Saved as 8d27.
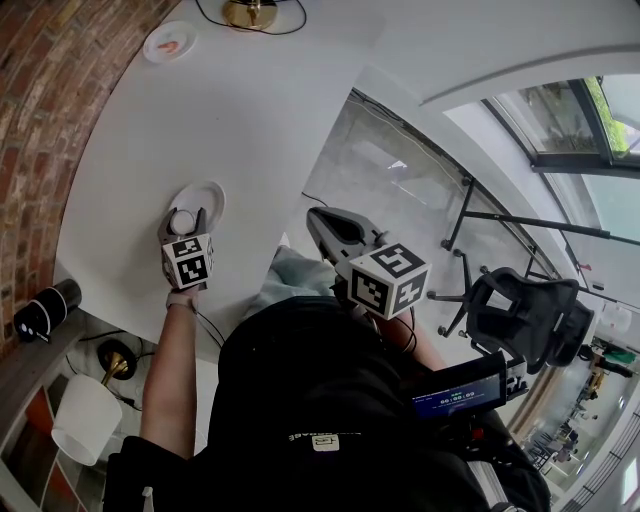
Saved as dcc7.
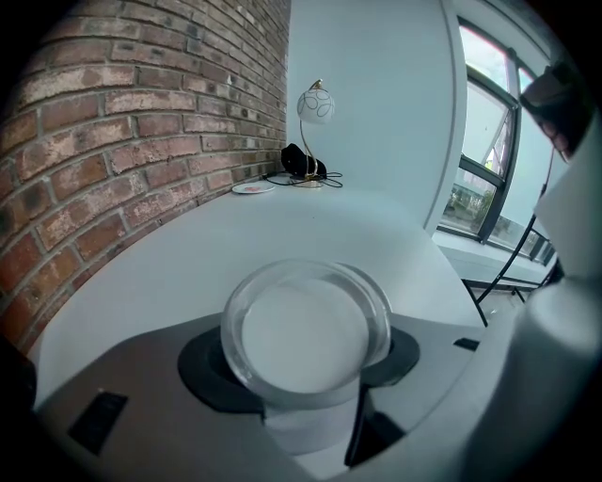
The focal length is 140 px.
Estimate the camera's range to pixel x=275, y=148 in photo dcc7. 71.2 cm
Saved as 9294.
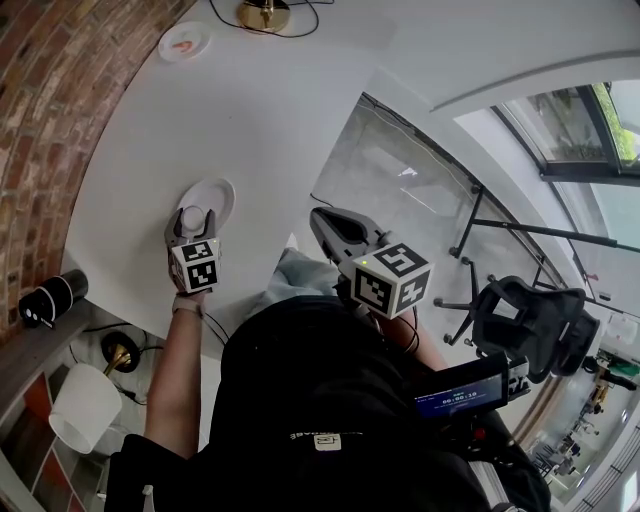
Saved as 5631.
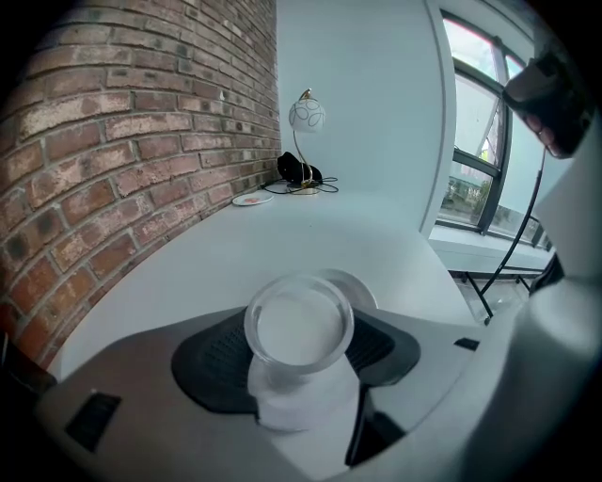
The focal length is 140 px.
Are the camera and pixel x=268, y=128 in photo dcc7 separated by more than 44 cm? Yes
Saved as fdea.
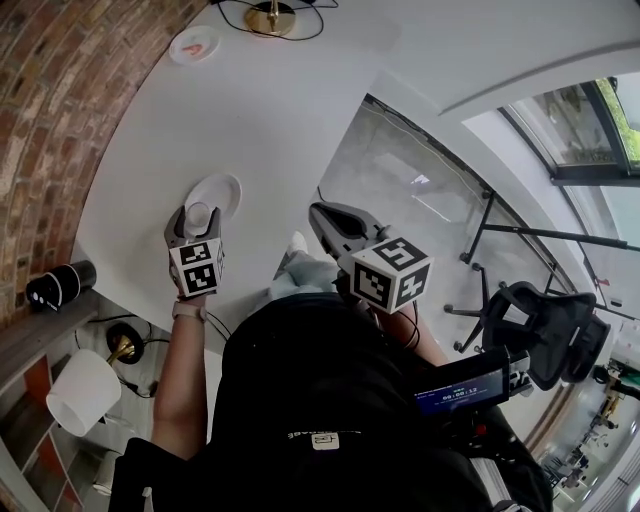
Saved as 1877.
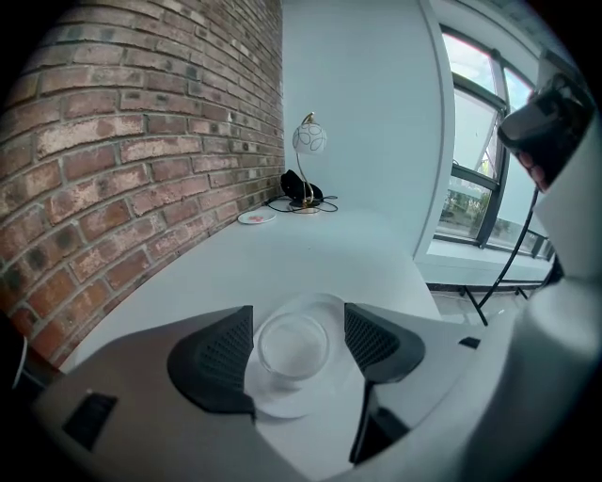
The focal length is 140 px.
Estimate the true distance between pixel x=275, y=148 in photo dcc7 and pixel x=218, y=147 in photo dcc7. 42.3 cm
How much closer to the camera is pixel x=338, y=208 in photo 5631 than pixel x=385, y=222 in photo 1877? 11.0 cm
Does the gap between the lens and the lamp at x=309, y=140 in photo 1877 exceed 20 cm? Yes
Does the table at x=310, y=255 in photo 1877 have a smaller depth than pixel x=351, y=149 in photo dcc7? Yes
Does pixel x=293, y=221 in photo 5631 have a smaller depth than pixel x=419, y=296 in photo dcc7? No
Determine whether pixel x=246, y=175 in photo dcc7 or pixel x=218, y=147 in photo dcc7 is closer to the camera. Pixel x=218, y=147 in photo dcc7
